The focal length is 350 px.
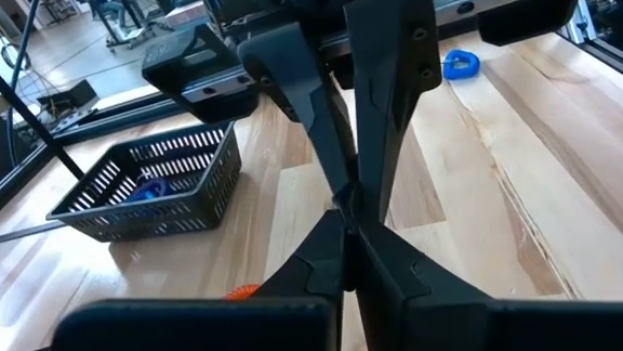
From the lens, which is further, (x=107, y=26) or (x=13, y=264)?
(x=107, y=26)

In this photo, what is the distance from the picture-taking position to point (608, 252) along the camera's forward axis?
7.40 inches

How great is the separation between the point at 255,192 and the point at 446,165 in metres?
0.17

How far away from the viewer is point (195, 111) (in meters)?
0.18

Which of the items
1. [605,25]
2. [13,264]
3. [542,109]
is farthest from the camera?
[605,25]

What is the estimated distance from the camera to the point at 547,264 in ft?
0.64

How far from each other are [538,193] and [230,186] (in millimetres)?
250

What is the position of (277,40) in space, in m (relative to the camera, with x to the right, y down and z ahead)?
(-0.013, -0.050, 0.129)

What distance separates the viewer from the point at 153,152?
0.38 meters

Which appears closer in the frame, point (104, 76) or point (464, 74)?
point (464, 74)

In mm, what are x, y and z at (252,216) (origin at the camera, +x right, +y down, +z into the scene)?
(-51, 35, 307)

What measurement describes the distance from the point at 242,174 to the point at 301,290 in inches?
12.13

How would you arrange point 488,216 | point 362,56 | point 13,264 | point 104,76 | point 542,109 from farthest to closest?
point 104,76 > point 13,264 > point 542,109 > point 488,216 > point 362,56

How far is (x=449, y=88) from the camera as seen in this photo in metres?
0.36

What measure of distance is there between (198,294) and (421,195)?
0.18m

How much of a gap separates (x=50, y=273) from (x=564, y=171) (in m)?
0.45

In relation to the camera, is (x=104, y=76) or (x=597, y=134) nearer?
(x=597, y=134)

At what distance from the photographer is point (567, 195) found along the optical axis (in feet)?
0.73

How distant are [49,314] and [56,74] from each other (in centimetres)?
403.1

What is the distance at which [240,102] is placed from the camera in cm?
19.2

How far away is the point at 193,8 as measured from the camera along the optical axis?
1.39 metres

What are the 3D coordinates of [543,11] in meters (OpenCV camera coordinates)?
(0.096, -0.068, 0.142)

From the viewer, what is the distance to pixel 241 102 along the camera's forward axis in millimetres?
192
